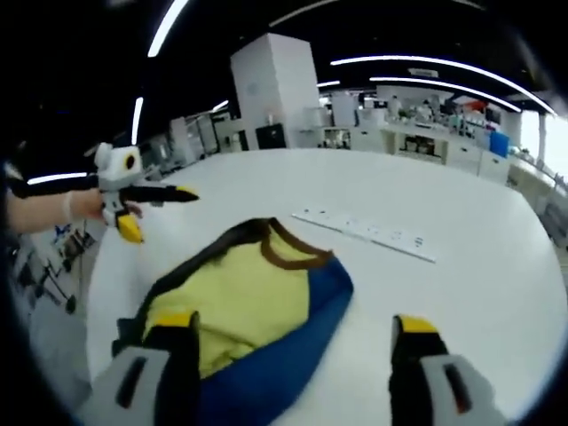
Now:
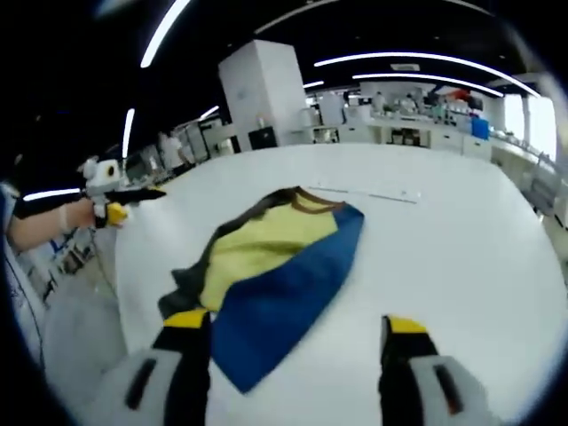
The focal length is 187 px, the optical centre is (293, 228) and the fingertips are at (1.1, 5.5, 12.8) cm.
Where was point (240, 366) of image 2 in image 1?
out of view
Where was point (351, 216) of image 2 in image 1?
[335, 289]
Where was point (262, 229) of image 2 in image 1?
[214, 286]
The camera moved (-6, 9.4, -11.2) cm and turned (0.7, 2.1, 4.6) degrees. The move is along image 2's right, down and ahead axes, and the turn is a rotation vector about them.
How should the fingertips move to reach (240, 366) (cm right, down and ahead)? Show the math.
Match in image 1: out of view, so can't triangulate
Depth: about 15.7 cm
Right of the camera: about -5.7 cm
Down from the camera: about 15.1 cm
From the fingertips = (right, down, depth) - fingertips = (-5.7, 15.1, 15.7) - (1.1, 5.5, 12.8) = (-6.8, 9.6, 2.9) cm
Would closing now pinch that exact spot? no
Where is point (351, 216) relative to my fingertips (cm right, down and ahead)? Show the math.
Match in image 1: (335, 289)
Lens distortion: small
With the camera's turn undone = (335, 289) rotated by (-0.7, -2.1, -4.6) degrees = (333, 288)
Shift in y = 288 - 216 = 72 px
Pixels from centre = 288 - 228 = 60 px
Depth = (focal length * move down - pixels from centre * move ahead) / shift = (187 * 9.4 - 60 * (-11.2)) / 72 = (1757.8 - (-672)) / 72 = 2429.8 / 72 = 33.7 cm
Right of the camera: about 11.0 cm
Down from the camera: about -2.4 cm
From the fingertips = (right, down, depth) - fingertips = (11.0, -2.4, 33.7) - (1.1, 5.5, 12.8) = (9.9, -7.9, 20.9) cm
Would closing now pinch that exact spot? no
